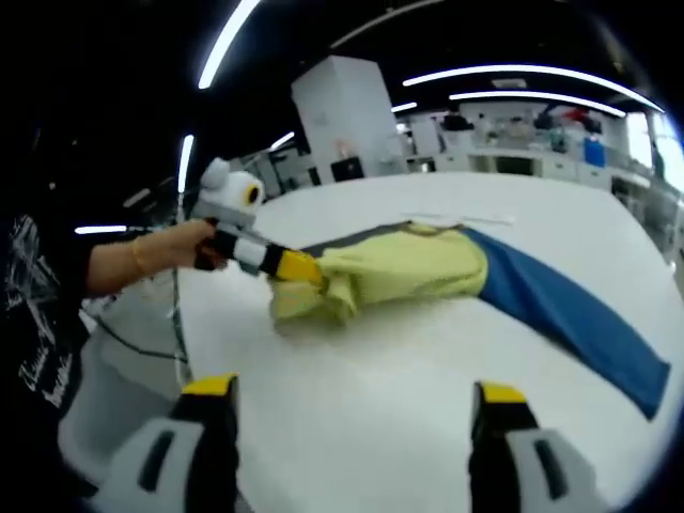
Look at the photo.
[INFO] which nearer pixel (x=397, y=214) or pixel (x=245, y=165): pixel (x=397, y=214)
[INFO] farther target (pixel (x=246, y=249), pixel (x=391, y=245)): pixel (x=391, y=245)
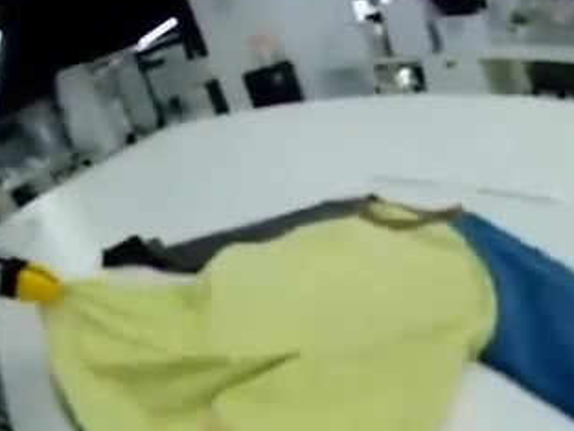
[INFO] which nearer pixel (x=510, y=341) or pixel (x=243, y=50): pixel (x=510, y=341)
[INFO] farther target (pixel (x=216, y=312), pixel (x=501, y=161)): pixel (x=501, y=161)
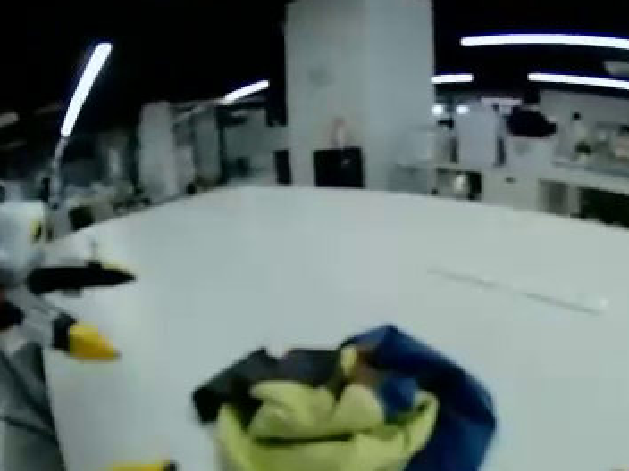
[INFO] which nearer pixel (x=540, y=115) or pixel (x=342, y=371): pixel (x=342, y=371)
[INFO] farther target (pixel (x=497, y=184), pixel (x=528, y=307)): pixel (x=497, y=184)
